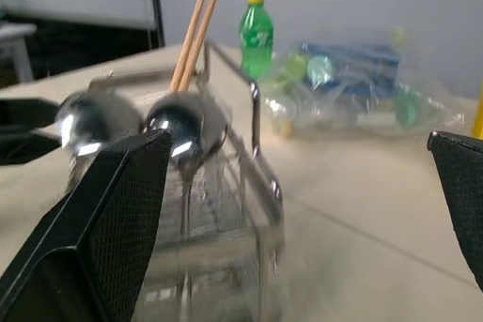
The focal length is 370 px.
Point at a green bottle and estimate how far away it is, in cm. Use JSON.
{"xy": [256, 29], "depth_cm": 61.9}
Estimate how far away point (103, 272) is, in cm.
6.1
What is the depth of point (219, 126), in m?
0.204
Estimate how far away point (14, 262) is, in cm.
5.4
